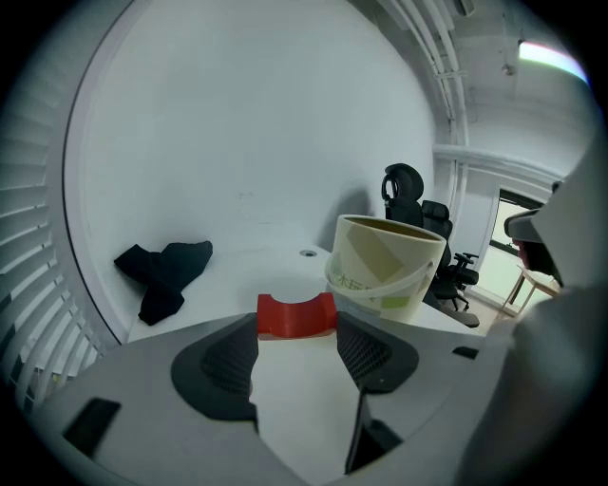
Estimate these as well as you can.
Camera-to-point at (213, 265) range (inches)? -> around 15in
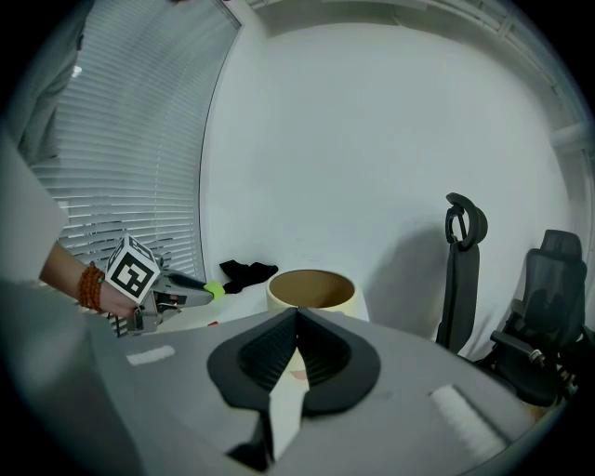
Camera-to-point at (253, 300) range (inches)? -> around 19in
